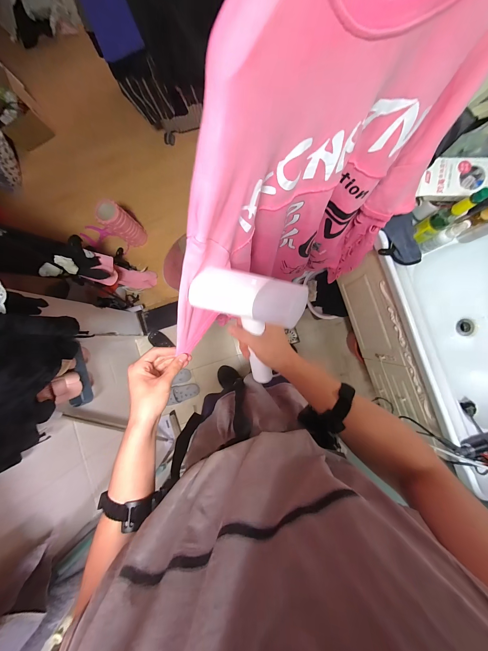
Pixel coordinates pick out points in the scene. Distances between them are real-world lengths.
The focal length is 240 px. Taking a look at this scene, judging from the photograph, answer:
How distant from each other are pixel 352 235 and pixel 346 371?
39.74 inches

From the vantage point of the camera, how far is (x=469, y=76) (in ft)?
1.057

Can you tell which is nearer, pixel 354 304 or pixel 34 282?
pixel 354 304

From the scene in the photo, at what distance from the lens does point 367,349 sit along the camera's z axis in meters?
1.095

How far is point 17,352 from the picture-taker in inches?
21.08

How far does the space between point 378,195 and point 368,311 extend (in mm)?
551

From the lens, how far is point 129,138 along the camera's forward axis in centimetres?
189.2

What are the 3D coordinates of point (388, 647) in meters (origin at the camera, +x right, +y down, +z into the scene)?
(0.086, 0.192, 0.142)

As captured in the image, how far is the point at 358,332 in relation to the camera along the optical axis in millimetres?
1134

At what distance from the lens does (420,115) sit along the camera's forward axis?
0.351m

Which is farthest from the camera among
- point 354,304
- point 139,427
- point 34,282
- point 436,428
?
point 34,282

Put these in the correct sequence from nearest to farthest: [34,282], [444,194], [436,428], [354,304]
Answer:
[444,194]
[436,428]
[354,304]
[34,282]

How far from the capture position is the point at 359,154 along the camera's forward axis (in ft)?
1.371

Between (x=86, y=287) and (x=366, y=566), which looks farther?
(x=86, y=287)

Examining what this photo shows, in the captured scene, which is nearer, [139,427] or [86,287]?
[139,427]

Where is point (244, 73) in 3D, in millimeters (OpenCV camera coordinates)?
(1, -200, 189)

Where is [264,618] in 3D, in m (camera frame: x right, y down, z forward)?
(0.015, 0.213, 0.173)

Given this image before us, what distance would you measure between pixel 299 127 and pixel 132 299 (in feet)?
4.939

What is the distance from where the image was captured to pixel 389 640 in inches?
5.68

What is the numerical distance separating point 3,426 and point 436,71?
1018 millimetres

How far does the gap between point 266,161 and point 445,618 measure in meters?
0.426

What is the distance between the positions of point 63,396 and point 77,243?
0.660 meters

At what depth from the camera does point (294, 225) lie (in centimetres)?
55.9
